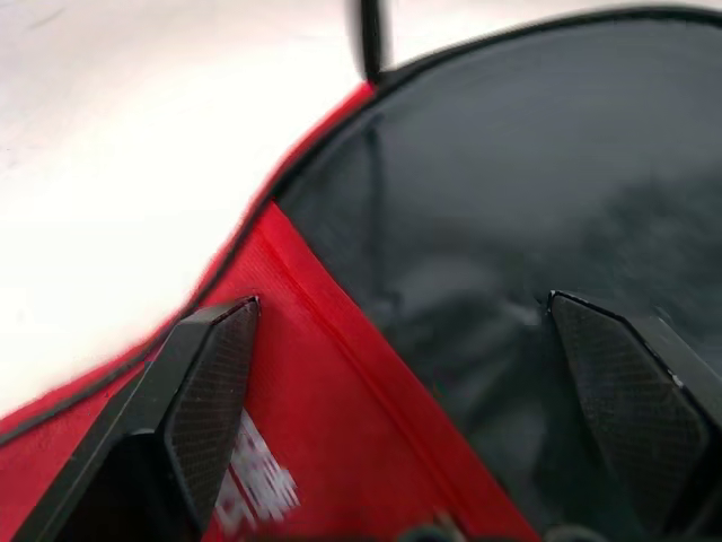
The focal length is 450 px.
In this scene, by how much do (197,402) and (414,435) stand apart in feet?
0.15

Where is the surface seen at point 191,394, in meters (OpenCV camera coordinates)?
(-0.025, 0.019, 0.067)

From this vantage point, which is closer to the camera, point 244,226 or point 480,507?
point 480,507

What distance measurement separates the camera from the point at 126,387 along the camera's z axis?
0.217 feet

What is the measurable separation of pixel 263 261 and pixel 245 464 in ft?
0.15

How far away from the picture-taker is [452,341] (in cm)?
10.1

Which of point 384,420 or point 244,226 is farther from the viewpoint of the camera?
point 244,226

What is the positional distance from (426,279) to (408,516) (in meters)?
0.05

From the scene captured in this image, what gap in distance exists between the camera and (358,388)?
0.10 m

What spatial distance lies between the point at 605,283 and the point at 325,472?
77mm

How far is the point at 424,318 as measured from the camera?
10.4cm

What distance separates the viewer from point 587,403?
8.5 cm

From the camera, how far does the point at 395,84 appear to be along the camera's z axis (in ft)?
0.44

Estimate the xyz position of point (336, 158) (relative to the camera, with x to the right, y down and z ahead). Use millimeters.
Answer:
(-5, -31, 122)

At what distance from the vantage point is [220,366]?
78 millimetres

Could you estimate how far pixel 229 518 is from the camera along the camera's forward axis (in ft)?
0.29

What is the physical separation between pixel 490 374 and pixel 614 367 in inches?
1.06

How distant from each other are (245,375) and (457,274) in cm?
5.4

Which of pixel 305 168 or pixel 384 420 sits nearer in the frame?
pixel 384 420

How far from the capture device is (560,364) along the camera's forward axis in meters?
0.10

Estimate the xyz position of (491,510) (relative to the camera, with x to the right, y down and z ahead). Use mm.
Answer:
(26, 46, 85)
